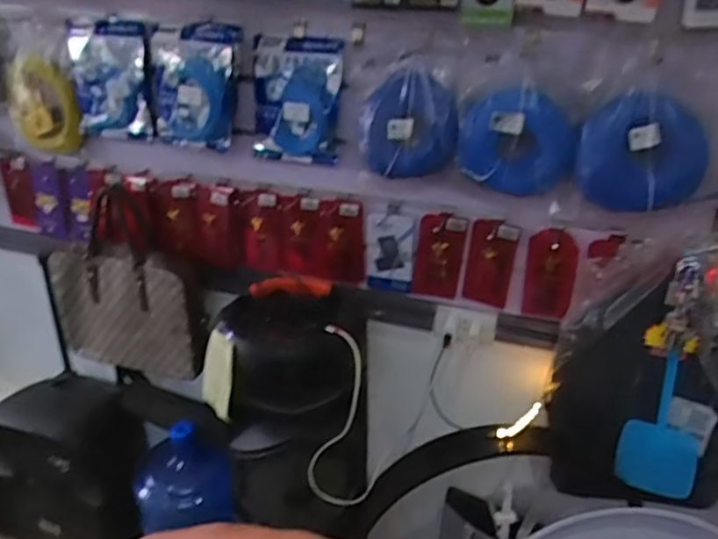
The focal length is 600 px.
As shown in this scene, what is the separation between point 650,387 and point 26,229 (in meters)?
1.328

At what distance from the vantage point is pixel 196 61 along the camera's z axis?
101.9 cm

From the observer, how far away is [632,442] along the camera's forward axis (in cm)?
107.3

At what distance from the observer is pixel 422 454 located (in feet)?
3.567

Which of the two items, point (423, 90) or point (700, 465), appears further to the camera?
point (700, 465)

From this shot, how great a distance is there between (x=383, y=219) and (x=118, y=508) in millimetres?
917

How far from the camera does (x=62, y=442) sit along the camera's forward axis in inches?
52.86

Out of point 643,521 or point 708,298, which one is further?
point 643,521

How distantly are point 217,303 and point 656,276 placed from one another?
0.876 m

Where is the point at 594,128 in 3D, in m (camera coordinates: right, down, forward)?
(0.348, -0.208, 0.893)

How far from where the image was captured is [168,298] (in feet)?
3.947

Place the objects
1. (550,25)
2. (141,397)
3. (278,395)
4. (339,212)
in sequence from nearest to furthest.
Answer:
(550,25) → (278,395) → (339,212) → (141,397)

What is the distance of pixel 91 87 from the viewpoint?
1115mm

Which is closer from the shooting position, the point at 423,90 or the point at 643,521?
the point at 423,90

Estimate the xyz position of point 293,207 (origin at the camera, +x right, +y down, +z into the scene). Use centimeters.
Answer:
(-12.2, -11.6, 113.1)

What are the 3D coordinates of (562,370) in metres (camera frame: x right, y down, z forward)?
(0.362, 0.179, 1.077)

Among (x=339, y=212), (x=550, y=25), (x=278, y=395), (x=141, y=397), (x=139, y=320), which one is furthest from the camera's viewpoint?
(x=141, y=397)

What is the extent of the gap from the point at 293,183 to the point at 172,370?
0.490 metres

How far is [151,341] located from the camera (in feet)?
4.083

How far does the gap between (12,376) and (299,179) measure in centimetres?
111.0

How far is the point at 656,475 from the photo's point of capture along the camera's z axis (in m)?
1.076

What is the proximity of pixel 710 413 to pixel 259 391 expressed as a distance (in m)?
0.763

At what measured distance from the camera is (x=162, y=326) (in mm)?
1230
